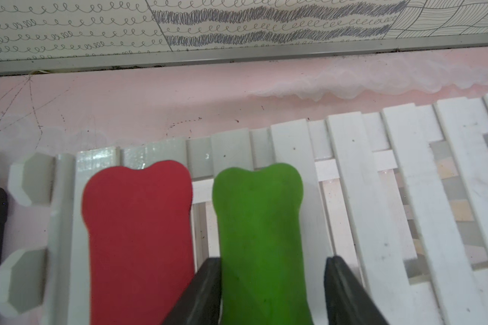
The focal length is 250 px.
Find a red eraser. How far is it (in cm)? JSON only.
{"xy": [140, 241], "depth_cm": 9.4}
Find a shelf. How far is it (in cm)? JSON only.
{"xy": [467, 182], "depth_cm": 12.8}
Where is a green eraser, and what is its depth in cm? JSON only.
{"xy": [257, 206], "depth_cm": 9.7}
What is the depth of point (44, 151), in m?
0.394
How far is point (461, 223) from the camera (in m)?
0.124
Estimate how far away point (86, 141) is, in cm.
40.2
